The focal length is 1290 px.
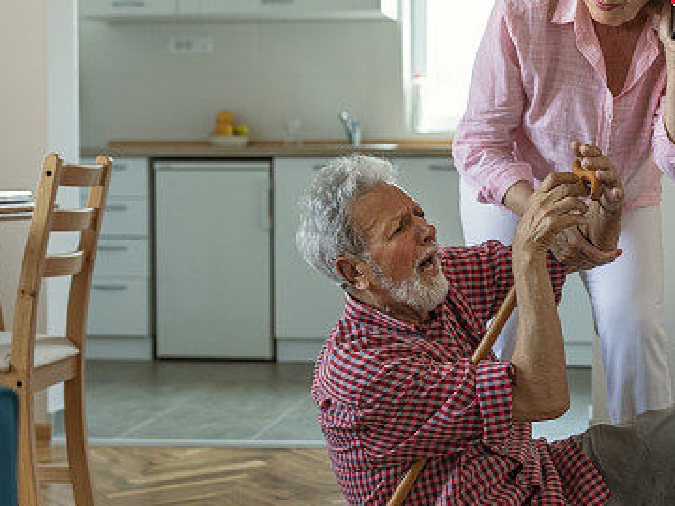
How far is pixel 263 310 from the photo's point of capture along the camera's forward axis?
572 centimetres

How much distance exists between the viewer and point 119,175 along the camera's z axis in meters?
5.84

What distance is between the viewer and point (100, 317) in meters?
5.90

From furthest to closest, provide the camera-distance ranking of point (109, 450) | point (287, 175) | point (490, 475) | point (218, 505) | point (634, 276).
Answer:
point (287, 175) > point (109, 450) > point (218, 505) > point (634, 276) > point (490, 475)

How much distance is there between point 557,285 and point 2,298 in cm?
257

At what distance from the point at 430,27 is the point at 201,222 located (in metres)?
1.45

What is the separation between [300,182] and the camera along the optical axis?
5598 millimetres

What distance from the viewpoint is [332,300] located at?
18.4 feet

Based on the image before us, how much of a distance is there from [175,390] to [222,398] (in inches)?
10.6

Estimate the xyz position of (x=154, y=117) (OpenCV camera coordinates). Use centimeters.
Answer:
(-87, -65, 635)

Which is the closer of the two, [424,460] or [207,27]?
[424,460]

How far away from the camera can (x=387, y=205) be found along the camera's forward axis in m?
2.00

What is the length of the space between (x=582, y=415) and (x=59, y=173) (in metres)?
2.39

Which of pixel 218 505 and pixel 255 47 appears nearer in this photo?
pixel 218 505

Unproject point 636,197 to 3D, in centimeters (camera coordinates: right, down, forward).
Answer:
(58, -11, 246)

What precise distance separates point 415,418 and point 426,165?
3605mm

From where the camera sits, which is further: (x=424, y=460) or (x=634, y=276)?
(x=634, y=276)

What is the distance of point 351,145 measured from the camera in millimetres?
5732

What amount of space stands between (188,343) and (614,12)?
3790 mm

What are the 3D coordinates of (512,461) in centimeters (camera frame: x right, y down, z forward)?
(28, 33, 205)

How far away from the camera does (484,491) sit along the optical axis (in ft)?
6.69

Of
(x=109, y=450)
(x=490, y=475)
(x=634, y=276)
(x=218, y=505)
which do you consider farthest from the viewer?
(x=109, y=450)

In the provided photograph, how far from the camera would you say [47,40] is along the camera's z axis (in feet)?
13.9
